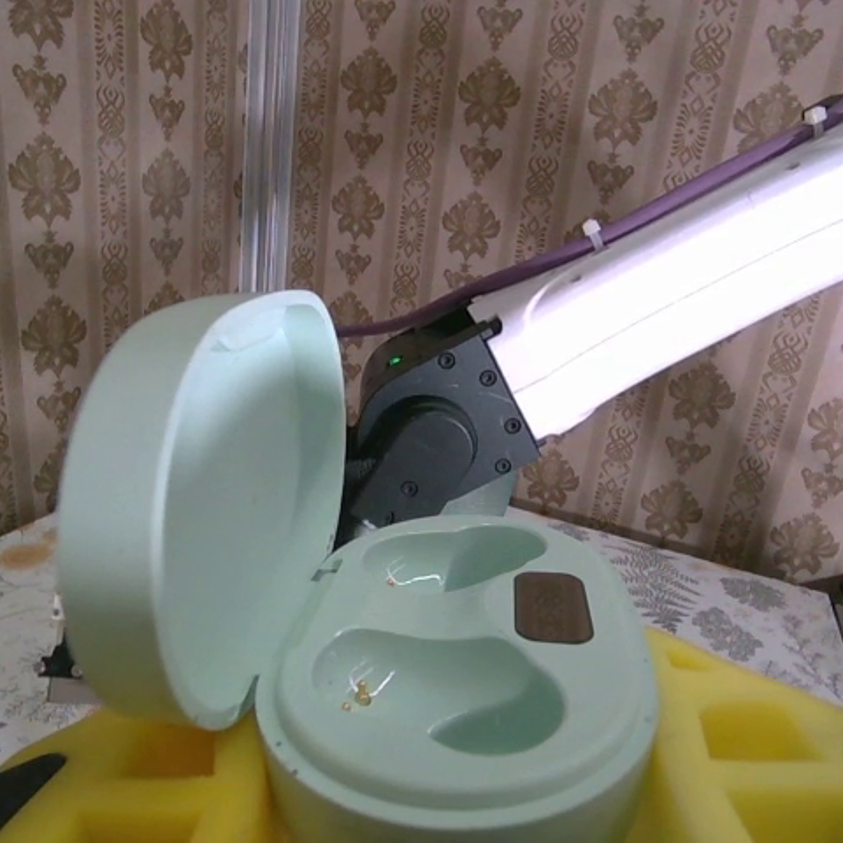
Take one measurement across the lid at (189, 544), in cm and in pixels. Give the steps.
Real span ≈ 3.7 cm
Edge pixels: (153, 711), (243, 296)
Span in pixels = √((243 − 153)² + (711 − 296)²) = 425 px
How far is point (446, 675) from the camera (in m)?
0.069
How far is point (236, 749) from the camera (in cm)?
6.2
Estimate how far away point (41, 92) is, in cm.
54.7
